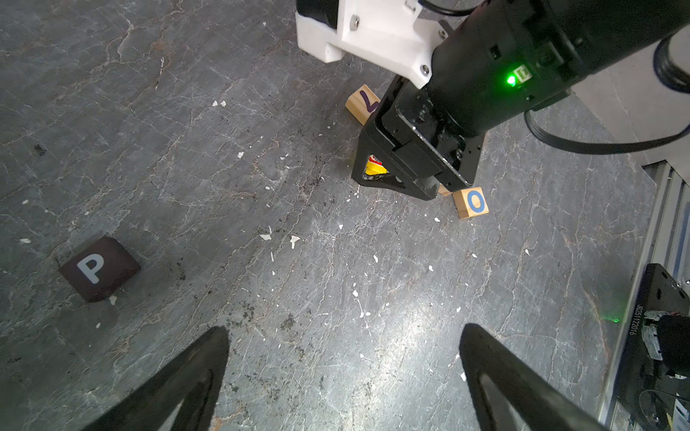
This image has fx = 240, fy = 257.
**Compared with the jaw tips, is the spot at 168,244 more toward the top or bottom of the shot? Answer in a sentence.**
The spot at 168,244 is closer to the top edge than the jaw tips.

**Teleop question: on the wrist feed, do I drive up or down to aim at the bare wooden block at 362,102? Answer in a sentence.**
Aiming the end effector at the bare wooden block at 362,102 requires, in the camera image, a move up.

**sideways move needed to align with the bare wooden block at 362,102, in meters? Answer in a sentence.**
Relative to the jaws, the side-to-side position of the bare wooden block at 362,102 is 0.020 meters to the right.

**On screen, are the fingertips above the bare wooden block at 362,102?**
No.

